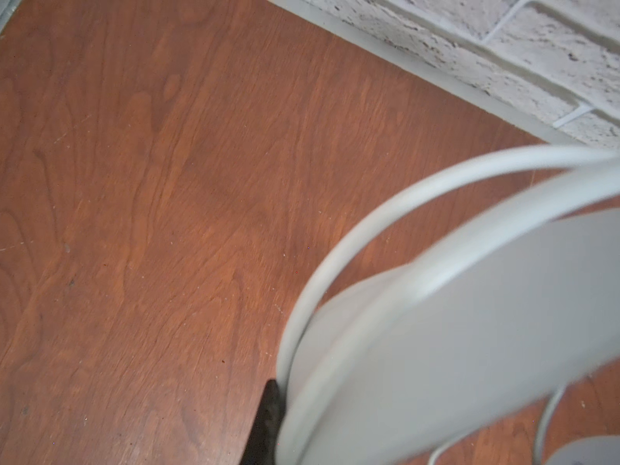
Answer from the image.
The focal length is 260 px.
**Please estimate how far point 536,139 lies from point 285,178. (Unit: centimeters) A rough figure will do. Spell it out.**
twenty-eight centimetres

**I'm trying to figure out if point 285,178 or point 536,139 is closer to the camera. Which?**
point 285,178

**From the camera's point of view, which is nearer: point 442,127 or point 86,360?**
point 86,360

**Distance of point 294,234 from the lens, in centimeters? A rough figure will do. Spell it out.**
twenty-four centimetres

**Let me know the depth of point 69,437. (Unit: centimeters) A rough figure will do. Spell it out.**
eighteen centimetres

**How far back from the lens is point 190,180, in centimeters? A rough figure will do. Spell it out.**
twenty-three centimetres

